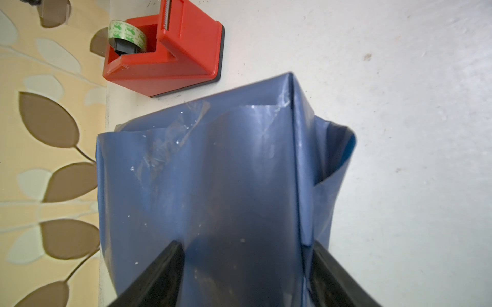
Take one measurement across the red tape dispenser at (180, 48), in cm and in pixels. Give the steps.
True span ≈ 12.5 cm
Edge pixels: (109, 42), (222, 53)
Span in the image = √((222 − 109)² + (53 − 42)²) = 114 px
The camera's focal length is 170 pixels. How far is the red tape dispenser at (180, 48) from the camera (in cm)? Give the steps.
Distance = focal length × true span ÷ span in the image = 170 × 12.5 ÷ 114 = 18.6 cm
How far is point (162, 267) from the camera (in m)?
0.073
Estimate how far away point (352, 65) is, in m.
0.123
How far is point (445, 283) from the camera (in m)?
0.089
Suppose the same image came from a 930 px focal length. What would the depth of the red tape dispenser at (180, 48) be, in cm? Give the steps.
Distance = focal length × true span ÷ span in the image = 930 × 12.5 ÷ 114 = 102.0 cm
